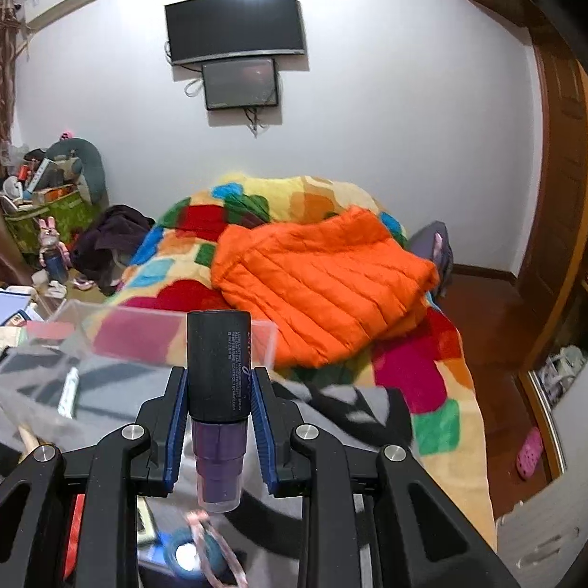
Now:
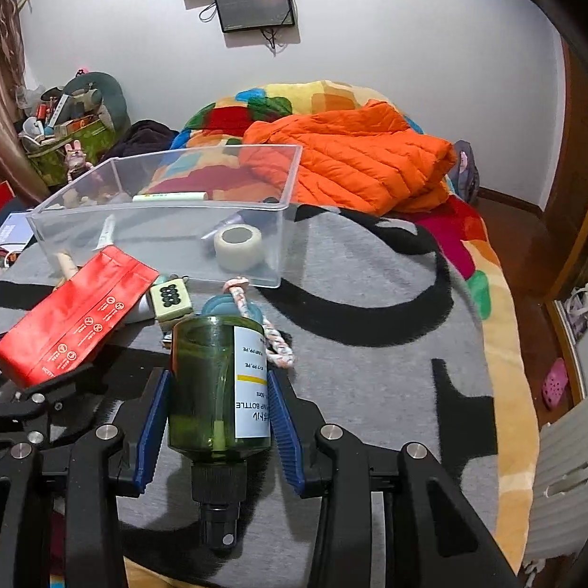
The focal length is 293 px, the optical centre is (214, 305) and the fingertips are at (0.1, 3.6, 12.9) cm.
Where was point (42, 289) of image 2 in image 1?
[3, 449]
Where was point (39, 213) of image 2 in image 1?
out of view
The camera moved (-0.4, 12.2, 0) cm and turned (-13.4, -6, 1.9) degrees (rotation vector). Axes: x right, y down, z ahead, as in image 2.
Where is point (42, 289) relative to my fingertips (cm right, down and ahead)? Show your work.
Same point in image 1: (3, 449)
Lens distortion: too large to triangulate
Estimated depth ≈ 27.7 cm
Right of the camera ≈ -18.6 cm
Down from the camera ≈ -1.7 cm
Offset = (right, down, depth) − fingertips = (-18.6, -1.7, 27.7) − (0.1, 3.6, 12.9) = (-18.7, -5.3, 14.8) cm
Would the fingertips close on that exact spot? no
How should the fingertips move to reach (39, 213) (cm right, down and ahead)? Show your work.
Same point in image 1: out of view, so can't triangulate
Estimated depth ≈ 25.8 cm
Right of the camera ≈ -18.5 cm
Down from the camera ≈ -9.7 cm
Offset = (right, down, depth) − fingertips = (-18.5, -9.7, 25.8) − (0.1, 3.6, 12.9) = (-18.6, -13.3, 12.9) cm
Would the fingertips close on that exact spot? no
